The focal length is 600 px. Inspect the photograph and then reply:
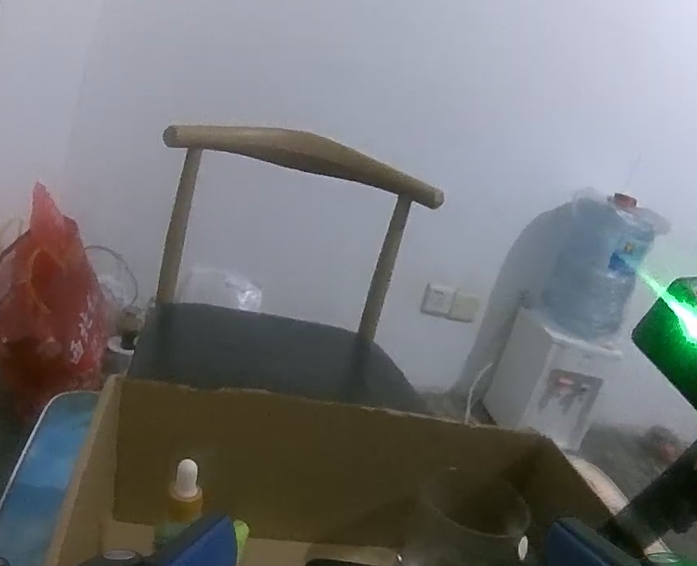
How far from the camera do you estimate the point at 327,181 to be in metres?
1.61

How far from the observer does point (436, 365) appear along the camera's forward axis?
5.917 ft

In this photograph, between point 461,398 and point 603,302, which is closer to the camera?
point 603,302

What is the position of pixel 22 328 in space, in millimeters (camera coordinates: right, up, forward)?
(-595, -61, 989)

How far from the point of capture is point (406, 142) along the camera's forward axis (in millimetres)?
1584

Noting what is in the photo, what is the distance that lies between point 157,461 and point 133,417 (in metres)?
0.03

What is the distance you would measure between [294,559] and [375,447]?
3.76 inches

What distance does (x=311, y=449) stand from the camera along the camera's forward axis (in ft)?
1.24

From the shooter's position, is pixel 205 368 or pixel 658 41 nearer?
pixel 205 368

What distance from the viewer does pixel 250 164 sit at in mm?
1570

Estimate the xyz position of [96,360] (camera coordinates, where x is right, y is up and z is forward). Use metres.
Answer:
(-0.520, -0.144, 1.165)

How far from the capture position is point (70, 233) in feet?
3.70

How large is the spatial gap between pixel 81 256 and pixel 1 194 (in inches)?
9.20

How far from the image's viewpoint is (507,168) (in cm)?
162.8

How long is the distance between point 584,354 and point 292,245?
2.812ft

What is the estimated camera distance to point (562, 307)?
1.64 m

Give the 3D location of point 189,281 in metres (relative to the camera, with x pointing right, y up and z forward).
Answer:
(-0.440, 0.012, 1.652)

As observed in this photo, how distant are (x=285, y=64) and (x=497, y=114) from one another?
1.887ft

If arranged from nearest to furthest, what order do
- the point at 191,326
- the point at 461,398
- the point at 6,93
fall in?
the point at 191,326 → the point at 6,93 → the point at 461,398

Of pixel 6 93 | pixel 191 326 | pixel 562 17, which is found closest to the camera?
pixel 191 326

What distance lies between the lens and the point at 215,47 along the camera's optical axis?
1.45m

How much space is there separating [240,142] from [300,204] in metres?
0.73
